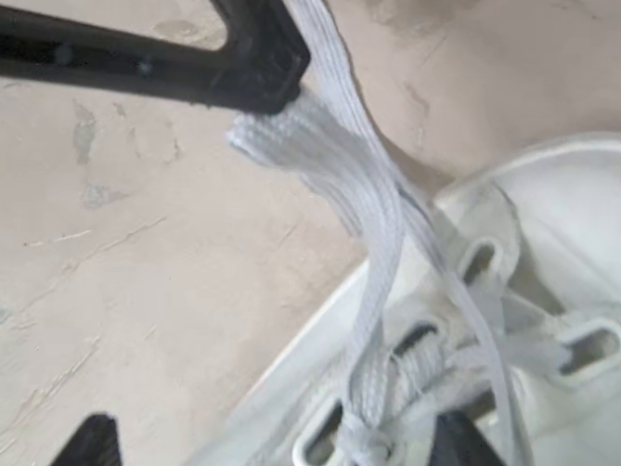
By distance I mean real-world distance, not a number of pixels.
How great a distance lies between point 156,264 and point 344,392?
14.4 centimetres

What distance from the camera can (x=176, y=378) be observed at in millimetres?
267

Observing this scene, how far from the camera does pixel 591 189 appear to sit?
192 millimetres

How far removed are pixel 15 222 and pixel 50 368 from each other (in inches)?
3.10

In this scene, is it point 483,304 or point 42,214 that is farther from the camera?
point 42,214

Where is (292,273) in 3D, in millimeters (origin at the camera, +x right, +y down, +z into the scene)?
(-8, 13, 267)

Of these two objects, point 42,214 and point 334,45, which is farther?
point 42,214

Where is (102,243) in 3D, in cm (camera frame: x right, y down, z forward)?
(-10.0, 0.3, 30.0)

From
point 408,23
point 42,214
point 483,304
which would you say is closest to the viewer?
point 483,304

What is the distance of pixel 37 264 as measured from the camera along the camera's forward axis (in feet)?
1.006

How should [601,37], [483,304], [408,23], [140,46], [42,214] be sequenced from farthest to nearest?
[42,214] → [408,23] → [601,37] → [483,304] → [140,46]

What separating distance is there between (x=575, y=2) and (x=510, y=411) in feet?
0.589

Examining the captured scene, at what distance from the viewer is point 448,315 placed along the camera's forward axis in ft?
0.607

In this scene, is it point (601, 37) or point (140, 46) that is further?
point (601, 37)

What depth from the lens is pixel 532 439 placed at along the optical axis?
17.4 cm

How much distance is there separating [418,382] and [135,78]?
0.351 feet

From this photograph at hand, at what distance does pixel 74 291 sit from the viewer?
0.295 m

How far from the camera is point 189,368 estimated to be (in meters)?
0.267

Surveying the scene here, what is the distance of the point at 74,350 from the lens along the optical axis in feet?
0.935

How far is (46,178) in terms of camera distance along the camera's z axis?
0.324 metres

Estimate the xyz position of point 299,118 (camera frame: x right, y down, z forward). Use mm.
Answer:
(-3, -23, 132)

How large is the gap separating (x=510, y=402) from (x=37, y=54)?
137 millimetres

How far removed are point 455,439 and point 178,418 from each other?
185 millimetres
